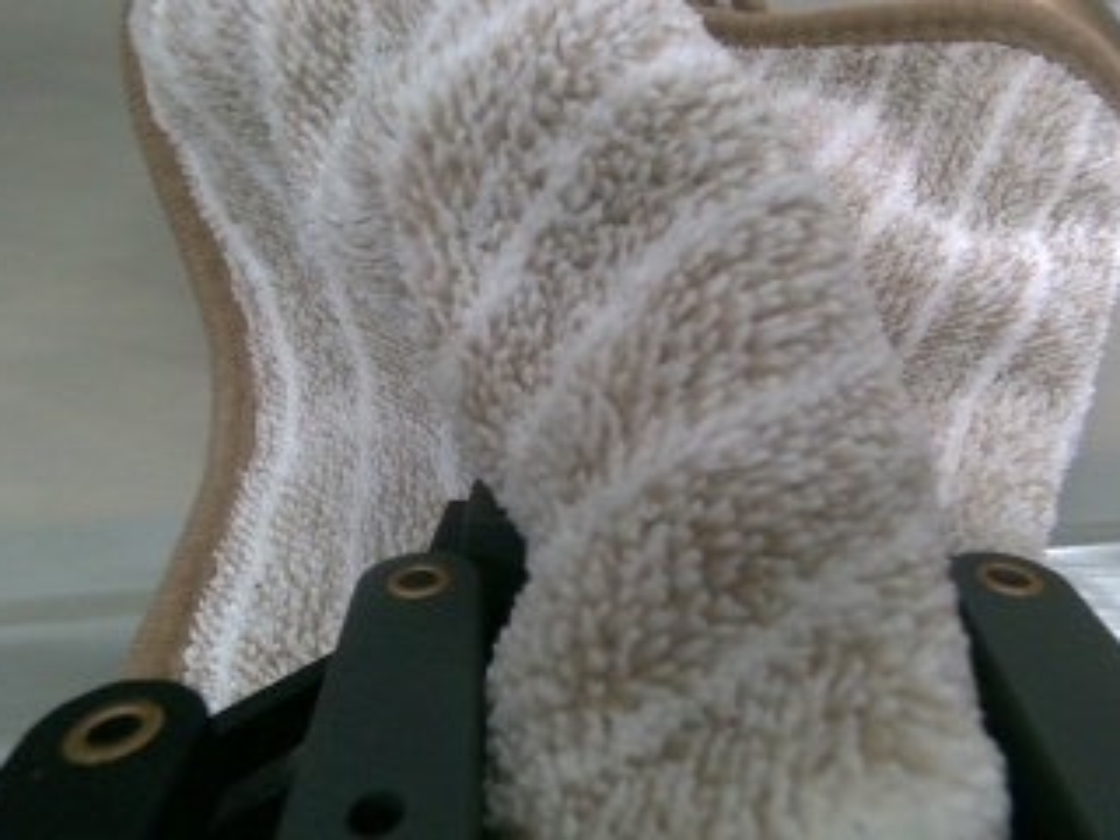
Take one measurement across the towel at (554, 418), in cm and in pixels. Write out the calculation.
Real span ≈ 13.3 cm
Opposite edges: (215, 418), (1079, 418)
Span in the image = 1079 - 215 = 864 px
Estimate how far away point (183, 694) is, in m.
0.06
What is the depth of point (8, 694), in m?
0.11
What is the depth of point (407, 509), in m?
0.10
